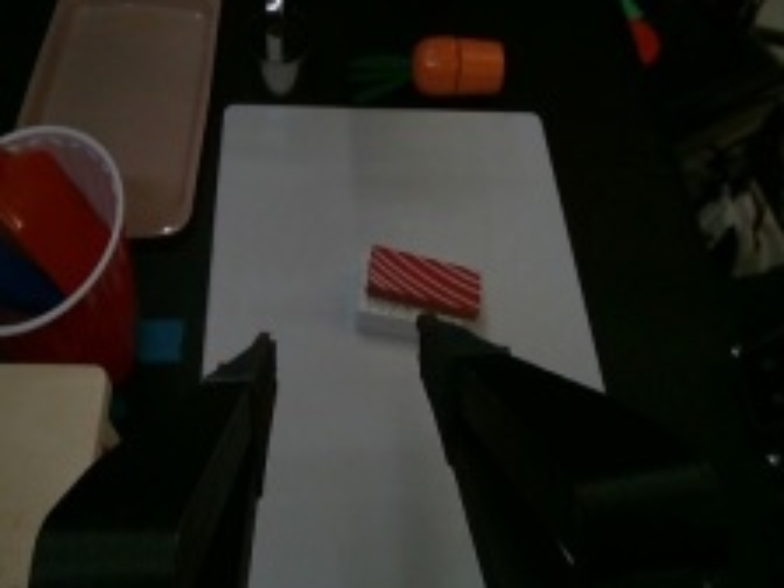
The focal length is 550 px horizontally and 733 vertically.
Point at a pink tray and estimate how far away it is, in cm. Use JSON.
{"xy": [127, 64], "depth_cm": 45.0}
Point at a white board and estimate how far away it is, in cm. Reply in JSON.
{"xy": [362, 558], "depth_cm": 30.7}
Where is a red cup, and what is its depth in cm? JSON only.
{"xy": [99, 323], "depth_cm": 28.6}
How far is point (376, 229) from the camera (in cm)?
39.1
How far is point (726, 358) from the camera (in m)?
0.365
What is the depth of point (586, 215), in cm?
40.6
